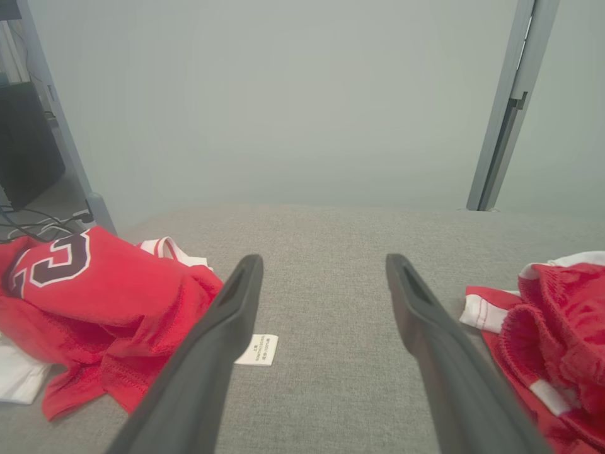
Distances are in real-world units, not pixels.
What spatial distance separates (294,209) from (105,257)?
25.2 cm

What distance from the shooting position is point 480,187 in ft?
2.288

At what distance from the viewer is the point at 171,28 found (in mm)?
631

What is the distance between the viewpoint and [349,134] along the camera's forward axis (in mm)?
679

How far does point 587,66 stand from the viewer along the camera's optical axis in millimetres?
543

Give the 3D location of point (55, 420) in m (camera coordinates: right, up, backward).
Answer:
(-0.158, -0.123, -0.196)

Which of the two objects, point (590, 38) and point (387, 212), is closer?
point (387, 212)

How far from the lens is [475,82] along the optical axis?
59.5 cm

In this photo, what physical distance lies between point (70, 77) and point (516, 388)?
3.050ft

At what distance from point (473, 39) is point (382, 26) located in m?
0.174

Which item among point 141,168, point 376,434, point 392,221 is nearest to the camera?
point 376,434

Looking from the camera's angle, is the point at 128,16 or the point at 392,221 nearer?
the point at 392,221

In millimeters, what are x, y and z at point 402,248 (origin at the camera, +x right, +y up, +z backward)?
(111, -24, -336)

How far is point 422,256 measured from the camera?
1.052 ft

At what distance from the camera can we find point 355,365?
212mm

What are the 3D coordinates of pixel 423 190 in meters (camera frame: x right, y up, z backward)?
(0.286, 0.087, -0.714)

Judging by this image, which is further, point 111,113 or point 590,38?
point 111,113

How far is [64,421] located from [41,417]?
18 millimetres

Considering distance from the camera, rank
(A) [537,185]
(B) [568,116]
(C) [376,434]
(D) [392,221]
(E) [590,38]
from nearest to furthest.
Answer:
(C) [376,434] → (D) [392,221] → (E) [590,38] → (B) [568,116] → (A) [537,185]

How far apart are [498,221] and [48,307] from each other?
47.6 centimetres

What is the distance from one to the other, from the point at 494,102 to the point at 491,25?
0.139 metres

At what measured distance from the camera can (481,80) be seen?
591 mm

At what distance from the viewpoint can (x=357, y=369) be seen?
0.209 m
